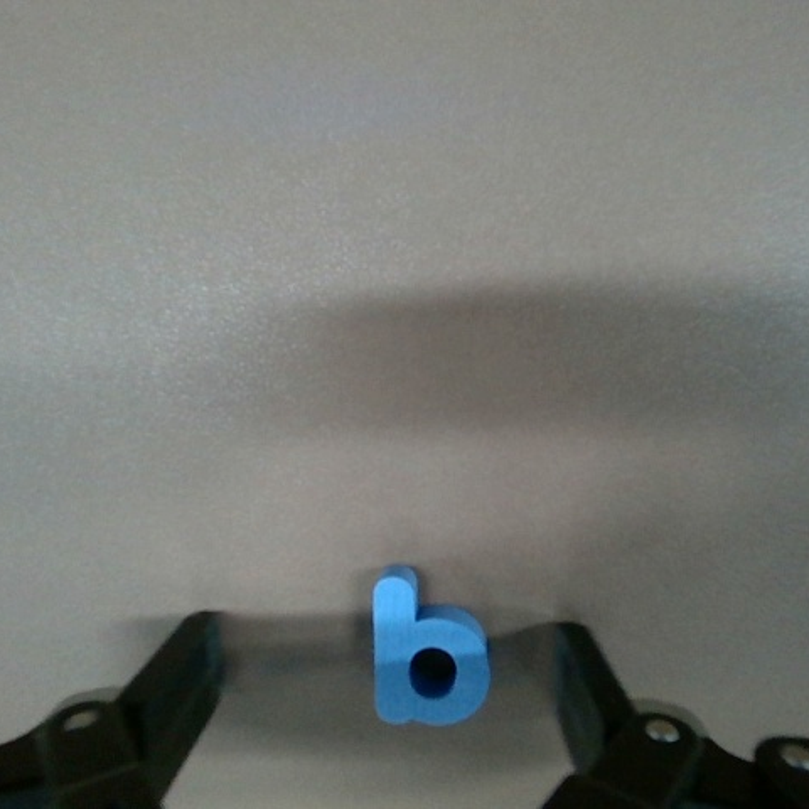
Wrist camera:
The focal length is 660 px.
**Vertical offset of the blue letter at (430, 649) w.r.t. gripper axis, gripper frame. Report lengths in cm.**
0.9 up

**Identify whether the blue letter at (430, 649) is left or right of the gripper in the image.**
right

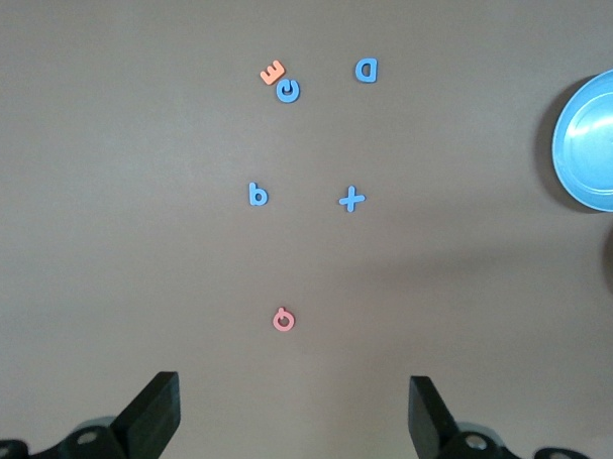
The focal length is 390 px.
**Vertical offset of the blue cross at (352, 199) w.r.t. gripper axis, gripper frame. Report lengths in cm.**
9.5 up

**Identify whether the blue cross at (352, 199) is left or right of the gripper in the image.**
right

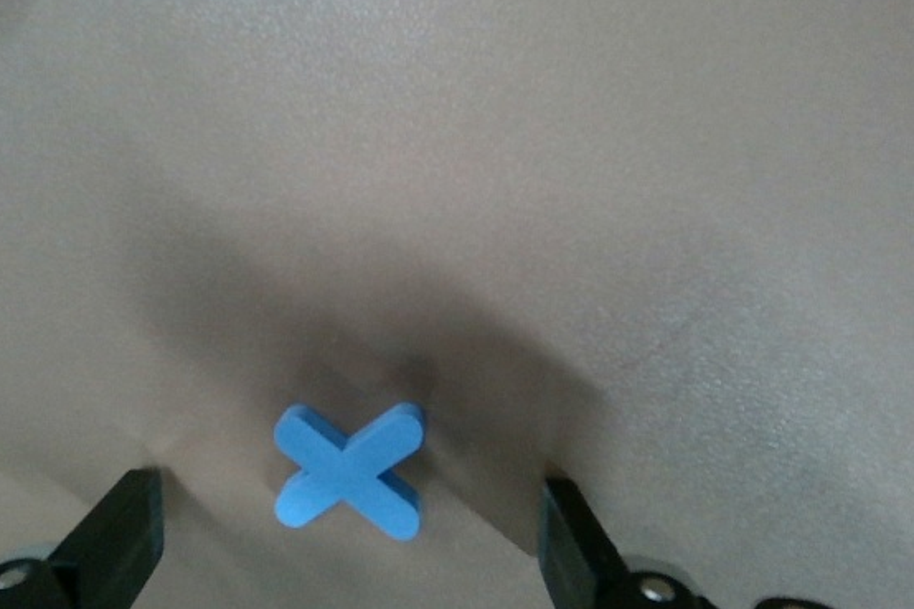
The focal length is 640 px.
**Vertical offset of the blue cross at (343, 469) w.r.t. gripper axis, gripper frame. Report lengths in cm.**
2.0 up

